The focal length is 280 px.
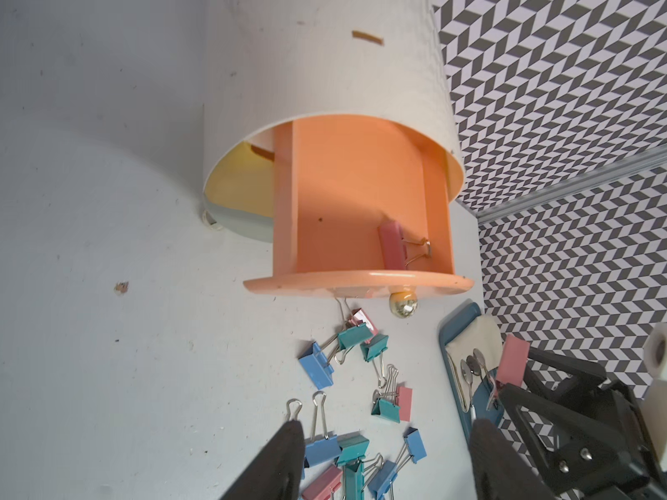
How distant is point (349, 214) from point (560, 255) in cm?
76.3

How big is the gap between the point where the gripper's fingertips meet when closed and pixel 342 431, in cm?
35.6

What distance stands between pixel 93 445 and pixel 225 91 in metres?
0.28

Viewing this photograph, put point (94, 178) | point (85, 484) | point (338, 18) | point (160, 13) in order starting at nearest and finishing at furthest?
point (338, 18) → point (85, 484) → point (94, 178) → point (160, 13)

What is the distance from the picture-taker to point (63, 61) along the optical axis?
303 millimetres

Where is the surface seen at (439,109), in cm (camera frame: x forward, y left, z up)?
(22.2, -8.7, 10.5)

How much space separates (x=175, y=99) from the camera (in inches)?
14.02

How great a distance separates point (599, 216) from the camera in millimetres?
650

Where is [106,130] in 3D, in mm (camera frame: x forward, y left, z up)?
(309, 213, 105)

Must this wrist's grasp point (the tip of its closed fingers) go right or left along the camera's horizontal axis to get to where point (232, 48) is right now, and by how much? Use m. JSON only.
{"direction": "left", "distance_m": 0.083}

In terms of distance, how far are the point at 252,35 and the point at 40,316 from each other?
258 millimetres

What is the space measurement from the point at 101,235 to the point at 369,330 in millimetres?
329

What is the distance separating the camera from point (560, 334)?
659 mm

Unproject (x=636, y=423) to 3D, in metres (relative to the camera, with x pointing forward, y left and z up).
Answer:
(0.172, -0.227, -0.122)

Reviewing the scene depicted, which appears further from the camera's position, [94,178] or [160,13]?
[160,13]

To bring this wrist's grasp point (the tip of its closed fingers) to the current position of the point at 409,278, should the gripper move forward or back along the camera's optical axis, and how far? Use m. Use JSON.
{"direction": "forward", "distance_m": 0.079}

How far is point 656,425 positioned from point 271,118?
1.071 feet

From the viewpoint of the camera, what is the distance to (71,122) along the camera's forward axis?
295mm

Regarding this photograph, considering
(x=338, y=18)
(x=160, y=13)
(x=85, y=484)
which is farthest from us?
(x=160, y=13)

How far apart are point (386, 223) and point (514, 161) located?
605mm

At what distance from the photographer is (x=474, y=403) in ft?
2.01

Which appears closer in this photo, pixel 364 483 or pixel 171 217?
pixel 171 217

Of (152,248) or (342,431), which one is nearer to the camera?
(152,248)

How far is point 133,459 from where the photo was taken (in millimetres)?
261

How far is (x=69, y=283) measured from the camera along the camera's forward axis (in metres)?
0.27

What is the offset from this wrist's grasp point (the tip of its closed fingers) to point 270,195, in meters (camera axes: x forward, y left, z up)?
(0.160, 0.064, 0.098)

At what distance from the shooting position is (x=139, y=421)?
270 mm
